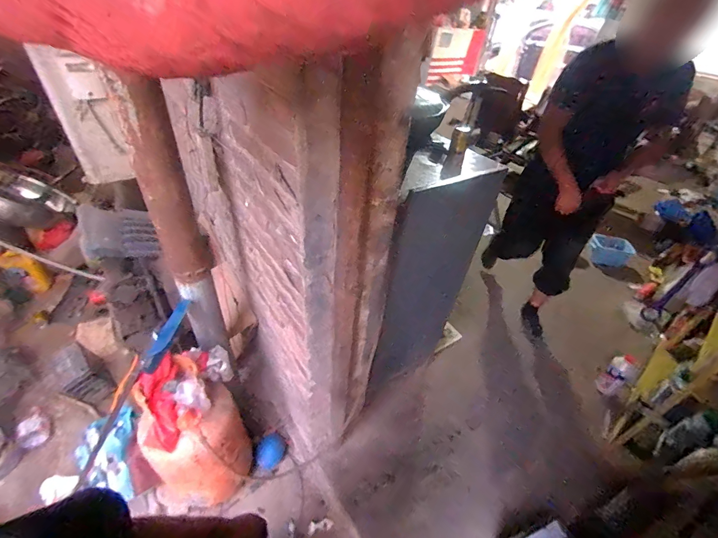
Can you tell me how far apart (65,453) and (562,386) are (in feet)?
7.27

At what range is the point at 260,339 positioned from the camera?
1521mm

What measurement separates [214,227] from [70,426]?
3.294ft

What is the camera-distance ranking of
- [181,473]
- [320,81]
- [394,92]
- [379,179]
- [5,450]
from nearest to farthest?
[320,81], [394,92], [379,179], [181,473], [5,450]

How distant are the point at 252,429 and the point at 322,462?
341 millimetres

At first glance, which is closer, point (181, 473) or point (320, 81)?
point (320, 81)

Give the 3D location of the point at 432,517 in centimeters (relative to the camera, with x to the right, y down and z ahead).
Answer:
(27.8, 93.7, 128.7)

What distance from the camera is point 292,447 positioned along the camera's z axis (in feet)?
5.15

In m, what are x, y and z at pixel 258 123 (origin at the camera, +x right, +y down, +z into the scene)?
(-0.202, -0.292, 0.686)

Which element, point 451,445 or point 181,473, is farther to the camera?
point 451,445

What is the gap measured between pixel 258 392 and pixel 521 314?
1.54 meters

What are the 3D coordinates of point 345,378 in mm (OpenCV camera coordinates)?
(-46, 359, 1123)

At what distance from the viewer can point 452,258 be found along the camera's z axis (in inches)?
57.58

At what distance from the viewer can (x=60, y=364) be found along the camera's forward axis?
1.52m

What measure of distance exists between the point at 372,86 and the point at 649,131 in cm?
143.2

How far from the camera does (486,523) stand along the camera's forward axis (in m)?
1.22

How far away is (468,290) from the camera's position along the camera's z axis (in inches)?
86.00

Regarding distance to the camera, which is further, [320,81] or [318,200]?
[318,200]

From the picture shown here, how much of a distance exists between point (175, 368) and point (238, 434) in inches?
13.82

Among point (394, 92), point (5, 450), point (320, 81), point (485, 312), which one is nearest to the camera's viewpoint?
point (320, 81)

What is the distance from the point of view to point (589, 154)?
5.098 feet

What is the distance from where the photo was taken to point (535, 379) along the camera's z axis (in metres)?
1.76

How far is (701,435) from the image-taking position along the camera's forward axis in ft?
4.18
